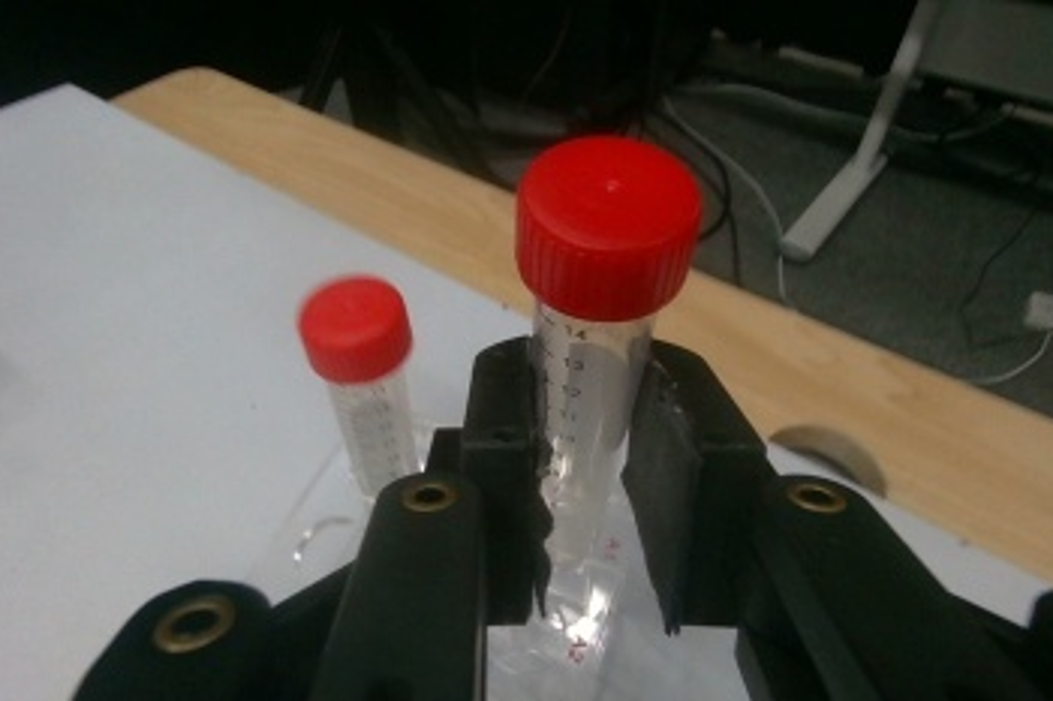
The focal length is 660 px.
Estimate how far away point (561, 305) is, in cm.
7.3
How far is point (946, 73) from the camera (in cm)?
128.9
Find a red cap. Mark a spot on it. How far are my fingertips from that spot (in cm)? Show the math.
Where the fingertips would meet: pixel (571, 398), depth ≈ 11.2 cm
Red cap: pixel (606, 197), depth ≈ 7.0 cm
Forward = object depth - fingertip depth = 7.0 - 11.2 = -4.2 cm
Right of the fingertips ≈ 0.0 cm
Down from the fingertips ≈ -2.4 cm
Straight-line distance = √(forward² + right² + down²) = √((-4.2)² + 0.0² + (-2.4)²) = 4.8 cm
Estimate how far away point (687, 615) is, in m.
0.081
